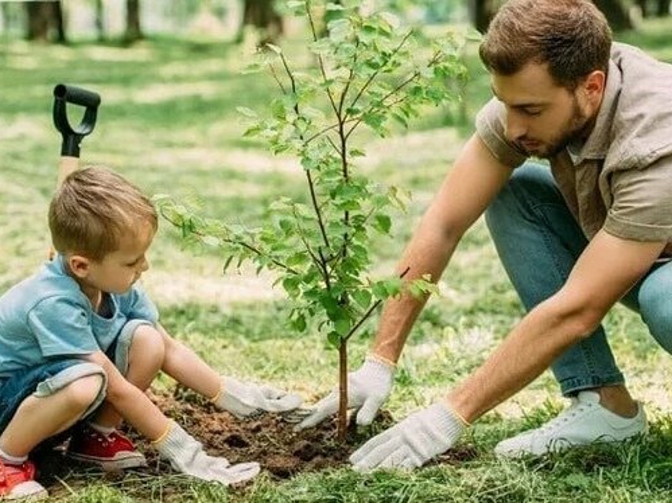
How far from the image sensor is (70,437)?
3.51 meters

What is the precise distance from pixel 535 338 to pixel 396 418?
0.83 meters

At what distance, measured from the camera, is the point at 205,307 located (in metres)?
5.57

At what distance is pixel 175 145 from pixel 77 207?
8.63 metres

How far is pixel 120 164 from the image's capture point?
10.1 meters

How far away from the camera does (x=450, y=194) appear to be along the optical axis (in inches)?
147

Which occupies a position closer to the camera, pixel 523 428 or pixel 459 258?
pixel 523 428

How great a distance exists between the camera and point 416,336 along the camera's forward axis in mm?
5107

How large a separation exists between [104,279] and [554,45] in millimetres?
1248

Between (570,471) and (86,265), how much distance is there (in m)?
1.35

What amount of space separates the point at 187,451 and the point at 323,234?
2.17 ft

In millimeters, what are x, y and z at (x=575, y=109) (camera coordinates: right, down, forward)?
(600, -355, 3195)

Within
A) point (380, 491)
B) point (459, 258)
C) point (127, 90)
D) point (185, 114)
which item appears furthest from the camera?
point (127, 90)

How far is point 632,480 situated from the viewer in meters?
3.22

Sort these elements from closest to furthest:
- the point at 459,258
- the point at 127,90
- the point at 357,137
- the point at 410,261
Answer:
the point at 410,261, the point at 459,258, the point at 357,137, the point at 127,90

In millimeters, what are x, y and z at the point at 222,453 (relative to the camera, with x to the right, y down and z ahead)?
(-317, 568, 3584)

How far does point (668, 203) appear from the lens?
10.0 feet

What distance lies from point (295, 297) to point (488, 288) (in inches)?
108

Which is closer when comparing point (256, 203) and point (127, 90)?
point (256, 203)

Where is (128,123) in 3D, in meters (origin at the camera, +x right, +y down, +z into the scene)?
(-2.20, -1.36, 13.59)

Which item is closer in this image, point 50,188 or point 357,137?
point 50,188

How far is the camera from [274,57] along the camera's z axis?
3.17 meters

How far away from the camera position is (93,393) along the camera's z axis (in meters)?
3.12
